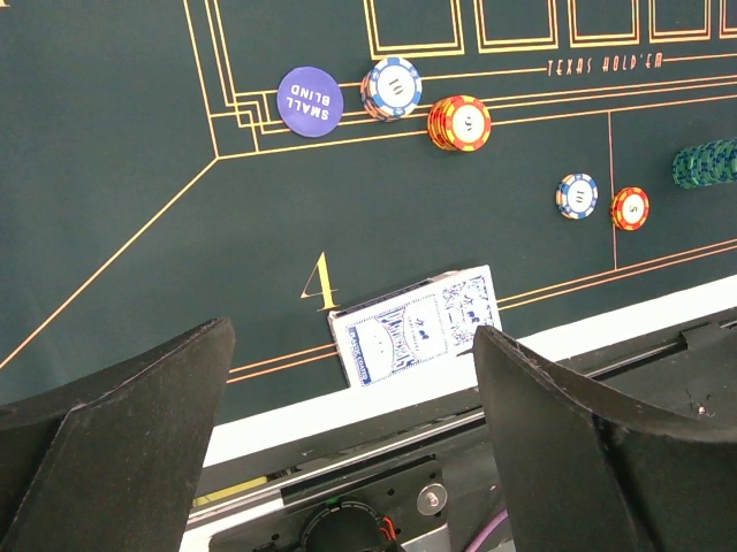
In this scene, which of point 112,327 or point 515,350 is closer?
point 515,350

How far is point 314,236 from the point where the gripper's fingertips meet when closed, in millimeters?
197

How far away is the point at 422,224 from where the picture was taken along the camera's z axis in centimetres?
36.5

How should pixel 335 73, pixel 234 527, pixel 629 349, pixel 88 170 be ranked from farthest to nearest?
1. pixel 629 349
2. pixel 234 527
3. pixel 335 73
4. pixel 88 170

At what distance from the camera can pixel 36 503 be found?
6.4cm

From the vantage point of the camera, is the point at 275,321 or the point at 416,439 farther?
the point at 416,439

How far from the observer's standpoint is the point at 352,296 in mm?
354

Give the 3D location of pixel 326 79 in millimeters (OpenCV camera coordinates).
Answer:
(-28, -143, 320)

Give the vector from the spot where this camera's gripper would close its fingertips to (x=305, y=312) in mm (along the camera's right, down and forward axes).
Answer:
(-41, 6, 195)

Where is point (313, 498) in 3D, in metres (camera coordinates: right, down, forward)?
(-0.043, 0.178, 0.369)

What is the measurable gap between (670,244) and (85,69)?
0.527 m

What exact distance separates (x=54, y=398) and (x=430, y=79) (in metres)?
0.337

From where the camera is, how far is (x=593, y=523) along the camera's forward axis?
71mm

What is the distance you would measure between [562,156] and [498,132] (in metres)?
0.071

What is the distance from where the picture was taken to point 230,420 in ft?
1.109

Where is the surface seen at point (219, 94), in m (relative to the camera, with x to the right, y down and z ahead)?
(-0.098, -0.125, 0.302)

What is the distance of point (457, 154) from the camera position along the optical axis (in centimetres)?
36.6

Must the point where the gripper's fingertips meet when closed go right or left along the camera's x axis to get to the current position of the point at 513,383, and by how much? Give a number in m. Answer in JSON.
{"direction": "right", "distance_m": 0.041}

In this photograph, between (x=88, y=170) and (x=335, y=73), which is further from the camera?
(x=335, y=73)

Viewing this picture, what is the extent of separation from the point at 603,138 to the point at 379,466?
0.357m

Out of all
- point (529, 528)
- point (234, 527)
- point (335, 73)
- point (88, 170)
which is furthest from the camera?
point (234, 527)

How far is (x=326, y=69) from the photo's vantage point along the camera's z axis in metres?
0.322

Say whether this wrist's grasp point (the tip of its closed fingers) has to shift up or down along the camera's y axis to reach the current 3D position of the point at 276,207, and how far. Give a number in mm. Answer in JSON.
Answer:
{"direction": "up", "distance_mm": 70}

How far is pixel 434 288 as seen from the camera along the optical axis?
0.356 m

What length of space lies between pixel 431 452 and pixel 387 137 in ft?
0.895

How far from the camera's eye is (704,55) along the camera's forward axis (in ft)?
1.431

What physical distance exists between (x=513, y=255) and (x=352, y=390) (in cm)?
18.1
